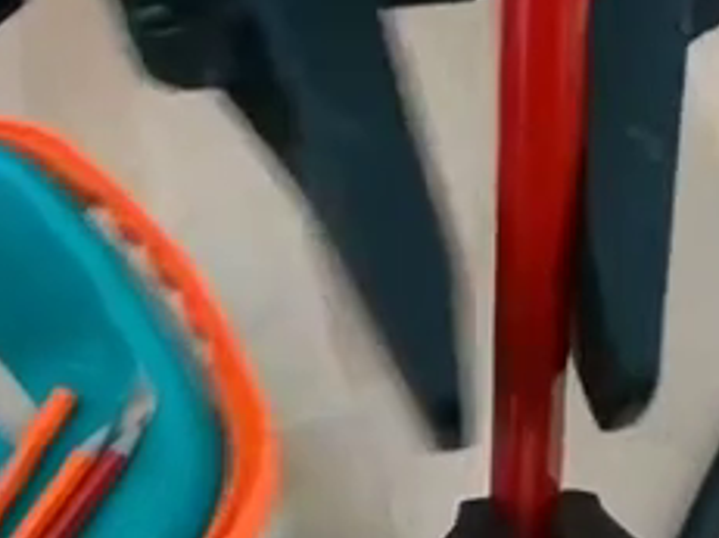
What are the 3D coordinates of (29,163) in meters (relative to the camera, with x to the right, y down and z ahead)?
(-0.081, -0.026, 0.261)

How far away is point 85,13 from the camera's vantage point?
447 mm

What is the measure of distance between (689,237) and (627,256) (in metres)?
0.224

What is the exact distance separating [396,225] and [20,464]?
0.798ft

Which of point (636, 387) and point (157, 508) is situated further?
point (157, 508)

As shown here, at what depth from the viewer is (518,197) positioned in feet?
0.311

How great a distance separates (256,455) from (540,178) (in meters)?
0.128

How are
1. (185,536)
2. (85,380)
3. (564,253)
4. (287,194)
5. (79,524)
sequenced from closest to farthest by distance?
(564,253), (185,536), (79,524), (85,380), (287,194)

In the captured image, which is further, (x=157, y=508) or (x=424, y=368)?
(x=157, y=508)

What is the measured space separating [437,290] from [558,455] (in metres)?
0.021

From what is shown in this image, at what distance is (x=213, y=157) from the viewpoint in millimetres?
380

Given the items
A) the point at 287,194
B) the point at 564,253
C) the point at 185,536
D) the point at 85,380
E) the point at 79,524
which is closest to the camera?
the point at 564,253

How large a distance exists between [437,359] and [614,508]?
0.185 m

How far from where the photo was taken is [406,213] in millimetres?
103

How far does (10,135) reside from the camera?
0.889 feet

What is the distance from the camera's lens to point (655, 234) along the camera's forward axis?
0.329 ft

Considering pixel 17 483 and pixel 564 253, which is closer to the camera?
pixel 564 253

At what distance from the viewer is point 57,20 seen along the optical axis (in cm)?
44.9

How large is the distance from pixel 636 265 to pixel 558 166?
0.014 metres

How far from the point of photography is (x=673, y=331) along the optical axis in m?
0.293

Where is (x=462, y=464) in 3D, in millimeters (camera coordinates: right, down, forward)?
(30, 57, 286)

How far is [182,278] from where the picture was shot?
9.21 inches

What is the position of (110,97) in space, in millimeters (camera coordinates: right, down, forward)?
(-97, -66, 413)
